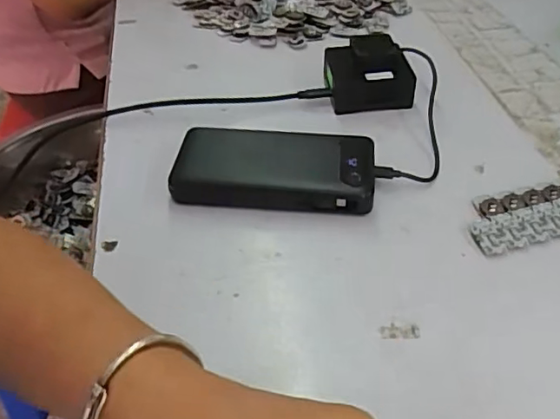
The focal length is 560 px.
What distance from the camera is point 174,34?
2.096 feet

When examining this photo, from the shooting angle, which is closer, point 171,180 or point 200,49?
point 171,180

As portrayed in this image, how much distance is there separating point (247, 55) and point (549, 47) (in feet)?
1.12

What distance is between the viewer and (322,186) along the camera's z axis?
1.376 feet

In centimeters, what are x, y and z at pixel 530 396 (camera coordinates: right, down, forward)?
(14.6, 10.8, 32.8)

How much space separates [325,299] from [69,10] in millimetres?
535

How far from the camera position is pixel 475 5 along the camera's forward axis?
679 mm

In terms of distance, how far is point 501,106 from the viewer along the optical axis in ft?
1.71

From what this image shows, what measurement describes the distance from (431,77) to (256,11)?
0.23m

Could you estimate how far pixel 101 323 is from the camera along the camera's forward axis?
0.851 ft

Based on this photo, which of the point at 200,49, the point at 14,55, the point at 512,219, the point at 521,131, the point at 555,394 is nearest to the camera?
the point at 555,394

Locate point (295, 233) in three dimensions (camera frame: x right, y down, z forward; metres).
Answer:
(0.012, 0.018, 0.423)

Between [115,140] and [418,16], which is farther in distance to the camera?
[418,16]

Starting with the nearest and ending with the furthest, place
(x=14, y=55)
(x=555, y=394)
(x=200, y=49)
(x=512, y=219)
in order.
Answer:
(x=555, y=394)
(x=512, y=219)
(x=200, y=49)
(x=14, y=55)

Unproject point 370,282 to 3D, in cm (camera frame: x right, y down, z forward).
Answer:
(6.2, 4.9, 38.4)

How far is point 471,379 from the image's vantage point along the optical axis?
1.097 ft

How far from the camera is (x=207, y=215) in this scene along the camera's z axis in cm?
44.0

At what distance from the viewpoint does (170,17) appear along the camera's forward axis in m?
0.67

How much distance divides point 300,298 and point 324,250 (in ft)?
0.15

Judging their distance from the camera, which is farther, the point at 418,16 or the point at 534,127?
the point at 418,16

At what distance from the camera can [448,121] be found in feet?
1.64

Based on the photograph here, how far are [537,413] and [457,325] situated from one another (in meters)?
0.07

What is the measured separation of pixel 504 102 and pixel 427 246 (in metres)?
0.21
